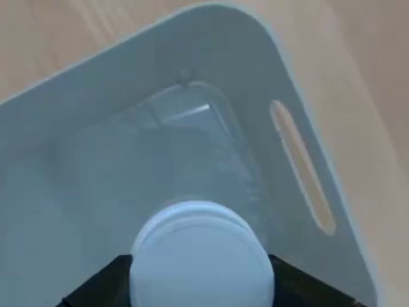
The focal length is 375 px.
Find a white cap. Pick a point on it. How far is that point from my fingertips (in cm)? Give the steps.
Where the fingertips would meet: pixel (194, 269), depth ≈ 10.9 cm
White cap: pixel (201, 256), depth ≈ 8.7 cm
Ahead = object depth − fingertip depth = 8.7 − 10.9 = -2.2 cm
Right of the fingertips ≈ 0.0 cm
Down from the fingertips ≈ -0.7 cm
Total distance = √(ahead² + right² + down²) = √((-2.2)² + 0.0² + (-0.7)²) = 2.3 cm
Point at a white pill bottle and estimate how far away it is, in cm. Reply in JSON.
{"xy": [201, 279], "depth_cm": 8.7}
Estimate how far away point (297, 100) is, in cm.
12.5
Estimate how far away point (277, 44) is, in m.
0.121
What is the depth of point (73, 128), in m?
0.206
